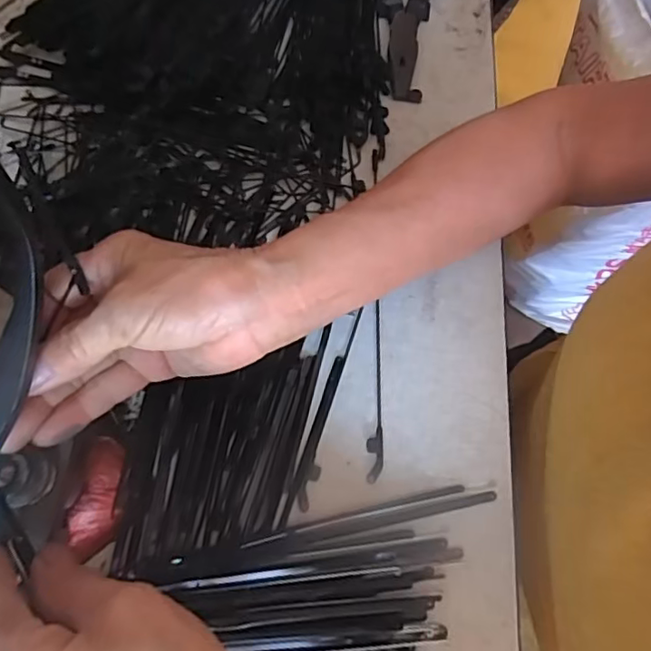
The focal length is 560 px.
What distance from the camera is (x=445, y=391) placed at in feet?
1.066

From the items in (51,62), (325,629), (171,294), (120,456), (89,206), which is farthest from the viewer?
(51,62)

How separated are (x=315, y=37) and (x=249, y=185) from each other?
0.140m

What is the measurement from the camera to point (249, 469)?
1.032 ft

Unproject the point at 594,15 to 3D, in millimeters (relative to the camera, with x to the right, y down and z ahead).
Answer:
(378, -433, 691)

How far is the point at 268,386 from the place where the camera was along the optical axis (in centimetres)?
32.3

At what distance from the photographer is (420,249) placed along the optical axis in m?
0.287

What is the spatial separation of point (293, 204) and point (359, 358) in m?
0.109

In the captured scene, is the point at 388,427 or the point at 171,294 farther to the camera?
the point at 388,427

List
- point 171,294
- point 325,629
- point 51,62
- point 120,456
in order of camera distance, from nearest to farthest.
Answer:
point 171,294
point 325,629
point 120,456
point 51,62

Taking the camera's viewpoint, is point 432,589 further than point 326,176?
No

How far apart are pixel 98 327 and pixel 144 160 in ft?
0.559

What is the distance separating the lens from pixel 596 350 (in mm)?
255

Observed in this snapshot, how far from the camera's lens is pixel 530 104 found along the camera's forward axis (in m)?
0.299

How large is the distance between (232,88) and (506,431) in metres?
0.289

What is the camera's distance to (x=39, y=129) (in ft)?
1.276

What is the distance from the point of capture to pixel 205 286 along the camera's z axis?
0.798 ft

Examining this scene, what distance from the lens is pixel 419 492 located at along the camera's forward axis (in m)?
0.307

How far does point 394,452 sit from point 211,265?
144 mm

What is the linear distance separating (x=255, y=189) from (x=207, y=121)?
0.065 metres

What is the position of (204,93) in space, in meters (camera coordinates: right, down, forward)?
(-0.084, -0.165, 0.383)

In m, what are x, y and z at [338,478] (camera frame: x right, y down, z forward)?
(0.009, 0.075, 0.312)
